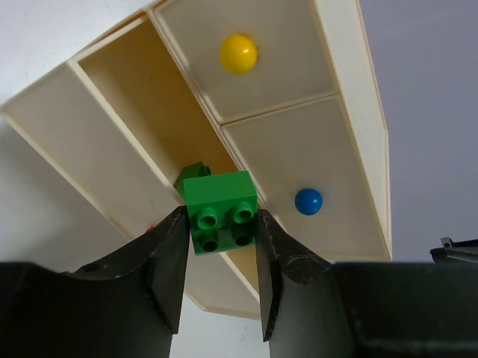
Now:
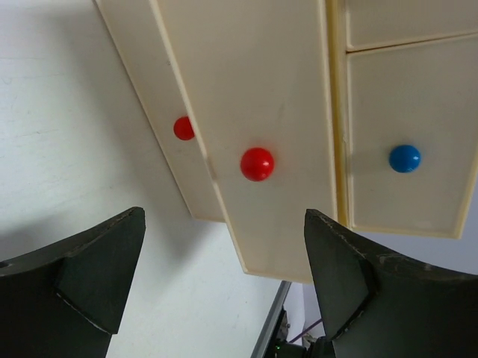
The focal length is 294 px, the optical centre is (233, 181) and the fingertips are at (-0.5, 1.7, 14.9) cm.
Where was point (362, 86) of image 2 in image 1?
[246, 148]
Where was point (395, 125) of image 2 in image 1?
[289, 175]
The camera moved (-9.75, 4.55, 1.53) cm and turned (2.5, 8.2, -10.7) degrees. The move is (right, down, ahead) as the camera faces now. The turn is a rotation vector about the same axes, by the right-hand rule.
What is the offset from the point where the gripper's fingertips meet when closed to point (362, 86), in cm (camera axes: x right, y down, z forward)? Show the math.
In image 1: (246, 148)
Lens distortion: small
Corrected for the turn = (246, 148) rotated by (-2.5, -8.2, 10.7) degrees = (209, 160)
Shift in x = 209 - 362 = -153 px
Pixels from centre = 209 - 233 = -24 px
Depth = (focal length × move right - pixels from centre × move ahead) / shift = (294 × (-9.75) - (-24) × 1.53) / (-153) = (-2866.5 - (-36.72)) / (-153) = -2829.78 / (-153) = 18.5 cm
Right of the camera = (x - centre x) × depth / focal length = (362 - 233) × 18.5 / 294 = 8.1 cm
Down from the camera = (y - centre y) × depth / focal length = (86 - 181) × 18.5 / 294 = -6.0 cm
Offset = (right, down, depth) - fingertips = (8.1, -6.0, 18.5) - (-0.5, 1.7, 14.9) = (8.6, -7.7, 3.6) cm
Between the fingers? no
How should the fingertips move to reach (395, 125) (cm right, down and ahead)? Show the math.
In image 1: (289, 175)
Lens distortion: small
Corrected for the turn = (289, 175) rotated by (-2.5, -8.2, 10.7) degrees = (245, 194)
Shift in x = 245 - 395 = -150 px
Pixels from centre = 245 - 233 = 12 px
Depth = (focal length × move right - pixels from centre × move ahead) / shift = (294 × (-9.75) - 12 × 1.53) / (-150) = (-2866.5 - 18.36) / (-150) = -2884.86 / (-150) = 19.2 cm
Right of the camera ≈ 10.7 cm
Down from the camera ≈ -3.7 cm
Offset = (right, down, depth) - fingertips = (10.7, -3.7, 19.2) - (-0.5, 1.7, 14.9) = (11.2, -5.4, 4.3) cm
Between the fingers? no
